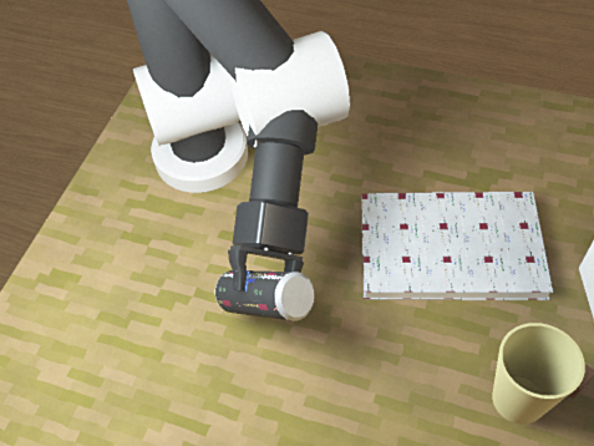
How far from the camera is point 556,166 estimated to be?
1008 mm

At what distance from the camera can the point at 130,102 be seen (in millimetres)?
1129

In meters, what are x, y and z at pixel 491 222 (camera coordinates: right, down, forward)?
(0.256, -0.001, 0.934)

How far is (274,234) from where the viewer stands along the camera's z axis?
0.787 metres

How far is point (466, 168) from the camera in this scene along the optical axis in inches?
39.92

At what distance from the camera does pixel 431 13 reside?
246.3 cm

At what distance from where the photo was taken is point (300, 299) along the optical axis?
75.9 centimetres

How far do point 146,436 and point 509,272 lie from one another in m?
0.489

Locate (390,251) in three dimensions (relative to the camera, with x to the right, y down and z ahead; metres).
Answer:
(0.121, 0.037, 0.916)

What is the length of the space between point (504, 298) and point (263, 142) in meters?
0.362

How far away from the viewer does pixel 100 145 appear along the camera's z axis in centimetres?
107.8

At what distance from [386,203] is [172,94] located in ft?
1.051

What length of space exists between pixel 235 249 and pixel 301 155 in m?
0.136

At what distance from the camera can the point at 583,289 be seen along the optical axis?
891mm

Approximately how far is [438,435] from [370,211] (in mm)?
311

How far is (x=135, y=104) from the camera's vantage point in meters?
1.126

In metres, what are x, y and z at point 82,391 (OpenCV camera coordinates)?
(-0.262, 0.207, 0.841)

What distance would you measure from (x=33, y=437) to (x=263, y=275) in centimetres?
33.9
